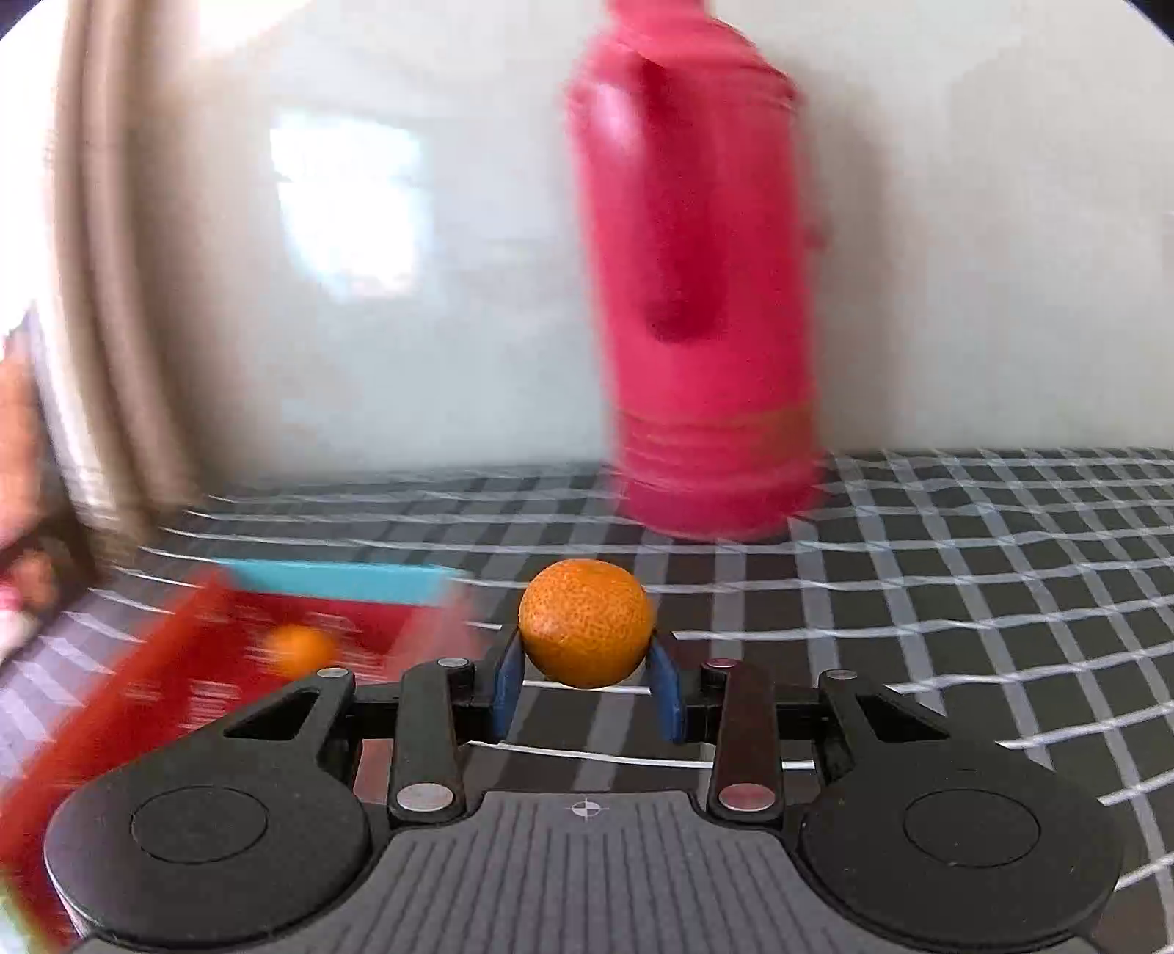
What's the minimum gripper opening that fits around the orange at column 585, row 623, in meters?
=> Around 0.031 m
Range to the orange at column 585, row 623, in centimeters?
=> Around 11.5 cm
